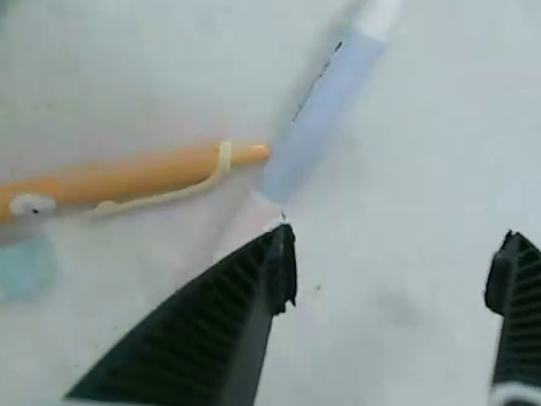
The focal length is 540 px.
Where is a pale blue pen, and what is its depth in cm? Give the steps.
Location: (296, 155)
Opposite edges: (294, 120), (326, 139)
Apparent size = sqrt((326 - 294)**2 + (139 - 120)**2) = 37 px
True size ~ 1.3 cm
Depth = focal length * true size / apparent size = 540 * 1.3 / 37 = 19.0 cm
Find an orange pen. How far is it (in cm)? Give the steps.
Location: (156, 174)
Opposite edges: (101, 162), (109, 205)
Apparent size = sqrt((109 - 101)**2 + (205 - 162)**2) = 44 px
True size ~ 1.5 cm
Depth = focal length * true size / apparent size = 540 * 1.5 / 44 = 18.4 cm
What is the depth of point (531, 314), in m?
0.105
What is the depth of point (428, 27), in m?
0.188
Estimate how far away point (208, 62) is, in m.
0.188
